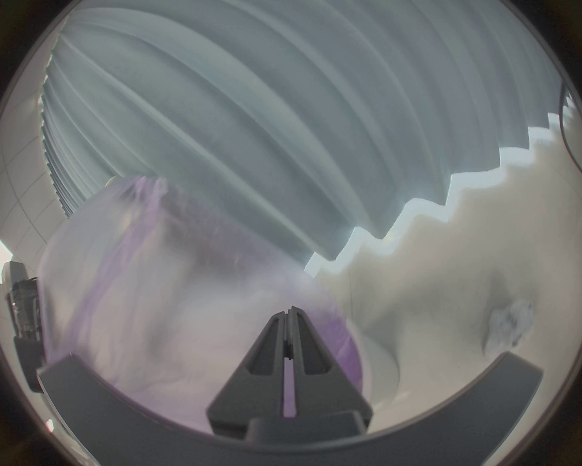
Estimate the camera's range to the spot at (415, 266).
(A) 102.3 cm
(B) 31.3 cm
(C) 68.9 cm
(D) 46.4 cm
(B) 31.3 cm
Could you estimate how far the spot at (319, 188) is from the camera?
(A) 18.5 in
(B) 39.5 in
(A) 18.5 in
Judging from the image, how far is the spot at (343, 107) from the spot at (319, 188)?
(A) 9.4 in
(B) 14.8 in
(A) 9.4 in
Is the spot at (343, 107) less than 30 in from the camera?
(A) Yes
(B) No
(A) Yes
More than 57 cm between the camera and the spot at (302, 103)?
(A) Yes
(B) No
(B) No
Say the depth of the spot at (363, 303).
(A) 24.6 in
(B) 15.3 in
(B) 15.3 in
